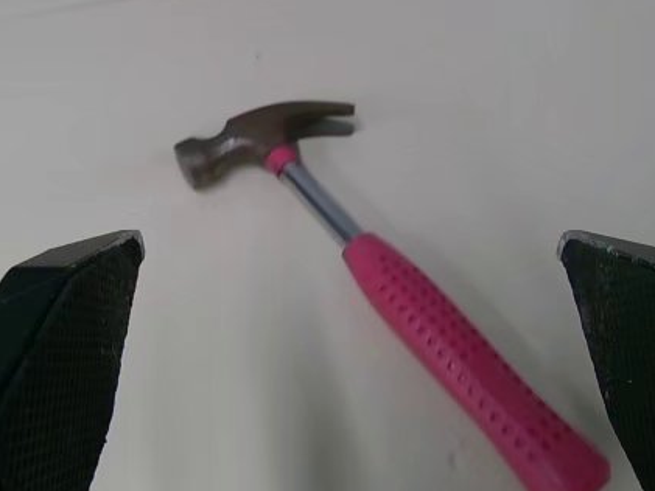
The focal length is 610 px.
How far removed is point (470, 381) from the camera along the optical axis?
17.6cm

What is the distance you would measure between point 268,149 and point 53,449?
6.99 inches

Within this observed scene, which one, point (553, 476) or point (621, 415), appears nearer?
point (621, 415)

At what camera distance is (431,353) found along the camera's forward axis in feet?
0.601

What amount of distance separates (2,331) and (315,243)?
159 mm

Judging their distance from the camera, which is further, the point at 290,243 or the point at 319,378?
the point at 290,243

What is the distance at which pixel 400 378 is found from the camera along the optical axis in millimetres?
189

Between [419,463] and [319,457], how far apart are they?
0.091 ft

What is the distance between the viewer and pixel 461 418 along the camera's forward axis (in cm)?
18.2

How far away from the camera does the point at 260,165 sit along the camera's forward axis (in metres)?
0.242

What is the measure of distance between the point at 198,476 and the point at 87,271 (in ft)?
0.365

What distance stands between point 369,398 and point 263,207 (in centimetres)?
8.3

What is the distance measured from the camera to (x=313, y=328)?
19.9 cm

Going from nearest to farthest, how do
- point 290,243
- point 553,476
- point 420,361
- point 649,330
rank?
1. point 649,330
2. point 553,476
3. point 420,361
4. point 290,243

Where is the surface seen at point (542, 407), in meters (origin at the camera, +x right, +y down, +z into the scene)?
(0.059, 0.045, 0.175)

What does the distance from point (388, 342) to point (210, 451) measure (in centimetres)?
6.3

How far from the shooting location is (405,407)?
0.603 feet

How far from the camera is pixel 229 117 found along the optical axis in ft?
0.855

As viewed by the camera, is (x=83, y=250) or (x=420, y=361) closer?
(x=83, y=250)

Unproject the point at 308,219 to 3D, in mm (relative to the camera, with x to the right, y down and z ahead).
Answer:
(-7, -10, 225)

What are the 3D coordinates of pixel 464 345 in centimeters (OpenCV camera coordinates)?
(4.0, 2.9, 18.3)

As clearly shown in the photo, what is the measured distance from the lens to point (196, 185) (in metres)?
0.234

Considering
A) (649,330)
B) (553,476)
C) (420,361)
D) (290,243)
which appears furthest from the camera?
(290,243)
